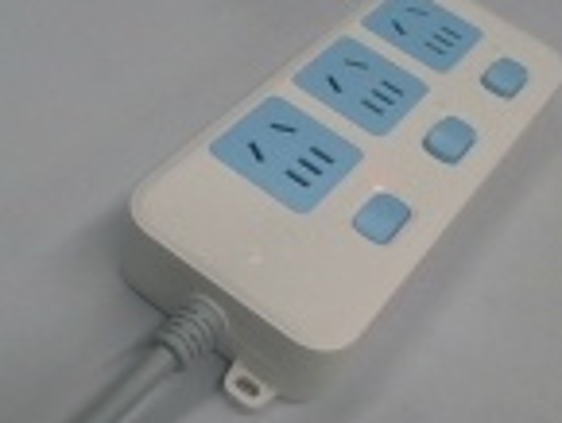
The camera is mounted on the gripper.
For this image, determine the depth of pixel (1,421). (in mm) No need to be exact. 204 millimetres
Depth of pixel (467,339) from the viewer in mm? No need to be exact. 251 millimetres
How far are pixel (529,64) and pixel (467,339) from each other in mm? No need to be exact. 105 millimetres
Tell me if pixel (242,211) is beyond 500 millimetres from the camera. (yes/no) no
Depth of pixel (87,351) from the viewer in mm? No need to be exact. 222 millimetres
